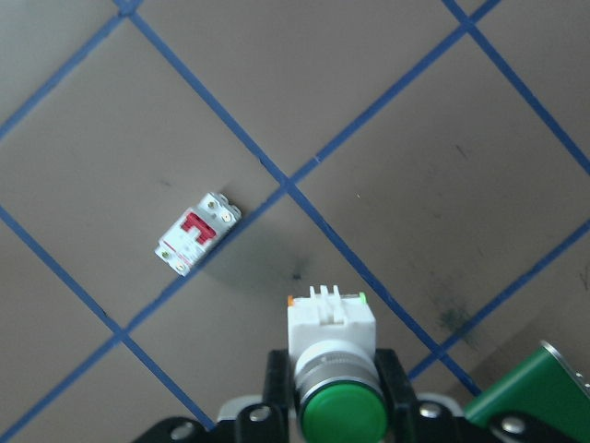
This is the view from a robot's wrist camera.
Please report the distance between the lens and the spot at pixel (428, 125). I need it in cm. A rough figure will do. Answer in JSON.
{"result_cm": 43}
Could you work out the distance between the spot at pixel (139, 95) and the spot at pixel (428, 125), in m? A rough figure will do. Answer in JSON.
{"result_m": 0.29}
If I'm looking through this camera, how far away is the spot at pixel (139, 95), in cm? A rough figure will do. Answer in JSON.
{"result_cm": 42}
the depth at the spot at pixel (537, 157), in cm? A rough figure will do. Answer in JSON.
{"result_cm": 43}
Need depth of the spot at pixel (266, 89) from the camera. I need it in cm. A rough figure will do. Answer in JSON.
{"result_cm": 42}
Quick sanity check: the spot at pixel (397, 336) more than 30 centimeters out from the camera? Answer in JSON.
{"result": true}
